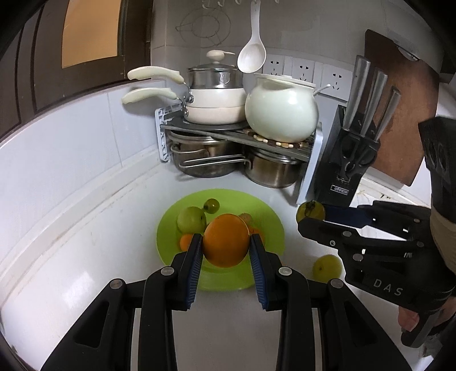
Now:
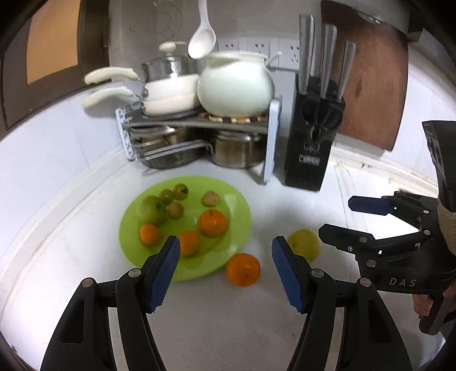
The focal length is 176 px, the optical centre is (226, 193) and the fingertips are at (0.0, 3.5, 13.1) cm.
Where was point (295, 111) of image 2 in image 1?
[335, 143]
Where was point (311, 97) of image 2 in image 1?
[353, 134]
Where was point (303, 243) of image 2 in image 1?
[327, 267]
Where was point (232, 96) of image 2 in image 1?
[280, 120]
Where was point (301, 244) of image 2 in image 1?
[326, 268]
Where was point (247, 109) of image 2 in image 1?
[291, 135]
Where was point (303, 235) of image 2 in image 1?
[328, 260]
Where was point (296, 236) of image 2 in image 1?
[322, 260]
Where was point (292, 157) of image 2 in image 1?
[325, 185]
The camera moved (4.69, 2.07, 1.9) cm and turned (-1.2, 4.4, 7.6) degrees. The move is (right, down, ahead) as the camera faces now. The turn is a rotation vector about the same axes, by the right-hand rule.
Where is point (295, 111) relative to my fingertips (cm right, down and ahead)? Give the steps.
Same point in image 1: (335, 143)
Lens distortion: large, but it has little effect on this depth
Without the rotation = (335, 143) rotated by (1.2, -4.4, -7.6) degrees = (310, 129)
Disparity in y = 129 − 111 = 18 px
Pixels from centre = 129 − 193 = -64 px
Depth = (focal length × move down − pixels from centre × move ahead) / disparity = (176 × 2.07 − (-64) × 1.9) / 18 = (364.32 − (-121.6)) / 18 = 485.92 / 18 = 27.0 cm
Right of the camera ≈ 12.3 cm
Down from the camera ≈ -14.6 cm
Offset = (right, down, depth) − fingertips = (12.3, -14.6, 27.0) − (0.0, 3.5, 13.1) = (12.3, -18.1, 13.9) cm
Would closing now pinch that exact spot? no
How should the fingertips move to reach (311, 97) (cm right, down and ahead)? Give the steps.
Same point in image 1: (353, 134)
Lens distortion: too large to triangulate
Estimated depth ≈ 22.2 cm
Right of the camera ≈ 13.5 cm
Down from the camera ≈ -15.2 cm
Offset = (right, down, depth) − fingertips = (13.5, -15.2, 22.2) − (0.0, 3.5, 13.1) = (13.5, -18.7, 9.1) cm
Would closing now pinch that exact spot? no
